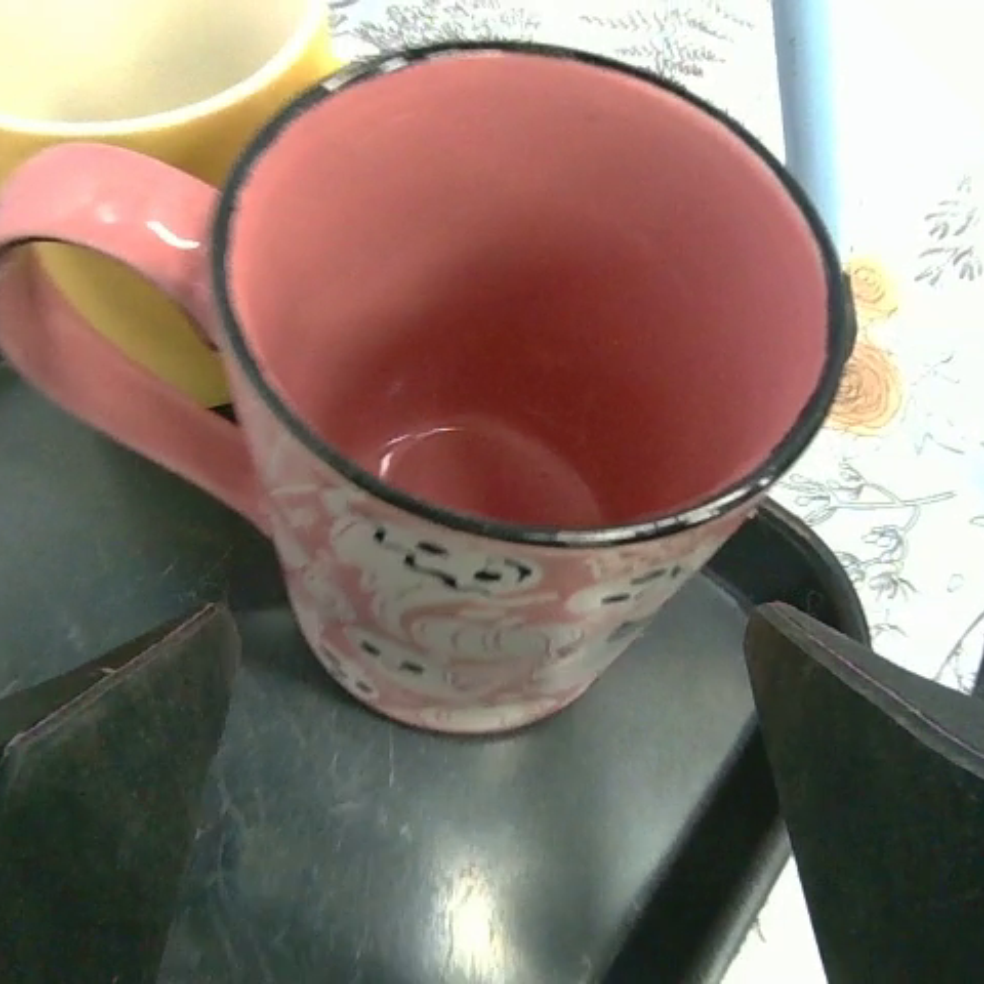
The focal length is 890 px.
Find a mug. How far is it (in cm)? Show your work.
Position in the image: (501, 275)
Edge pixels: (227, 506), (648, 74)
Apparent span = sqrt((648 - 227)^2 + (506 - 74)^2) = 603 px
True span ≈ 11.4 cm
Distance = focal length * true span / apparent span = 890 * 11.4 / 603 = 16.8 cm
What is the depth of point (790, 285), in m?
0.13
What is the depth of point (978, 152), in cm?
32.6
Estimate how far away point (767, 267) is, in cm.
13.5
